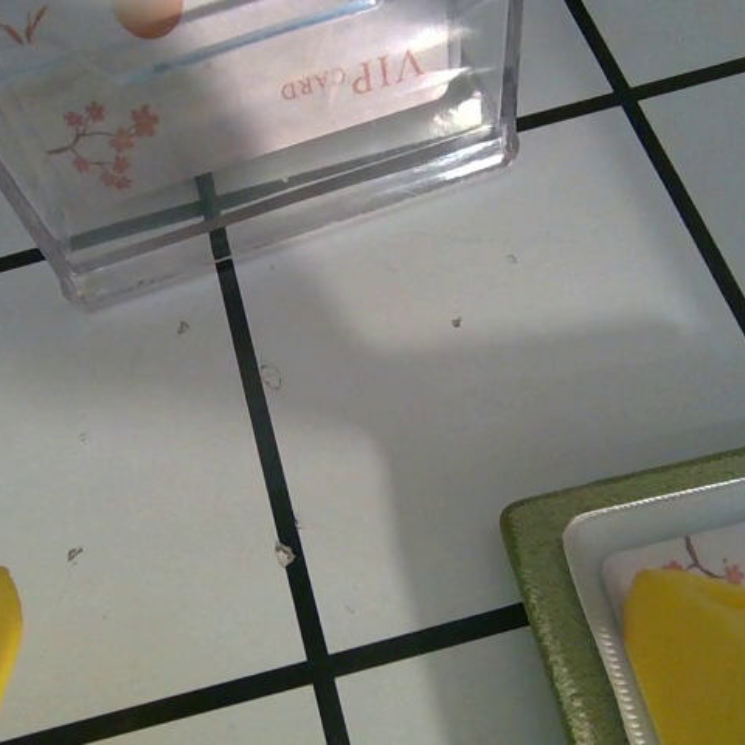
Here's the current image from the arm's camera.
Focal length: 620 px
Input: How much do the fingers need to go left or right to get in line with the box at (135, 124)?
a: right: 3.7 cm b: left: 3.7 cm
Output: b
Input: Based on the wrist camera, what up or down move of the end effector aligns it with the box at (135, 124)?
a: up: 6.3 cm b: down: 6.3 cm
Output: a
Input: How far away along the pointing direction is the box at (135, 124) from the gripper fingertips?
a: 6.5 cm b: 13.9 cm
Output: a
